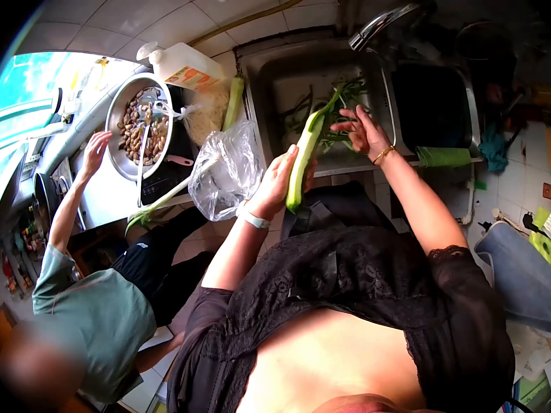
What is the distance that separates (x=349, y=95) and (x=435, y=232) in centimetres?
56.1

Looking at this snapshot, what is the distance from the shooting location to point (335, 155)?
0.737 metres

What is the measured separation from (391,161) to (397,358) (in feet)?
1.149

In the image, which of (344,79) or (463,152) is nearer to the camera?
(463,152)

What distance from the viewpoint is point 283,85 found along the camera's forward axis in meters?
0.672

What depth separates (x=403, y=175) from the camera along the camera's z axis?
35.1 cm

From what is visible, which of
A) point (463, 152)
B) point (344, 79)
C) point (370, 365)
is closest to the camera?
point (370, 365)

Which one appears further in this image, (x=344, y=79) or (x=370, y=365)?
(x=344, y=79)

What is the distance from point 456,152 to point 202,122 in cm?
77.1

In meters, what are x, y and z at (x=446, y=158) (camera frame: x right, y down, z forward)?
(0.495, -0.151, 0.457)

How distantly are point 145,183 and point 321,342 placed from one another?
0.738m

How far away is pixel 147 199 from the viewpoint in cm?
67.6

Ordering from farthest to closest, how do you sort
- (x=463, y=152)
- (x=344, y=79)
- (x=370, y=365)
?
(x=344, y=79) → (x=463, y=152) → (x=370, y=365)

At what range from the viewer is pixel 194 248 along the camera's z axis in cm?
117.0

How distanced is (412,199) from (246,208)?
12.32 inches

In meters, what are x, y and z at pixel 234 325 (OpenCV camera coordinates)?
(-0.054, 0.148, 0.231)

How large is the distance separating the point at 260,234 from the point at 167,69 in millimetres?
425

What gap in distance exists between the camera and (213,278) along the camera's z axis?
38.3 cm

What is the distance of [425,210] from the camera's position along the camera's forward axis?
31.7 cm

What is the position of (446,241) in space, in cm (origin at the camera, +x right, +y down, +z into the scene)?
(29.4, 5.6, 27.2)

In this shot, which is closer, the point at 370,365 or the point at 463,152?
the point at 370,365

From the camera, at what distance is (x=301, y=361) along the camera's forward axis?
17.6 centimetres

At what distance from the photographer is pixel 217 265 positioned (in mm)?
389
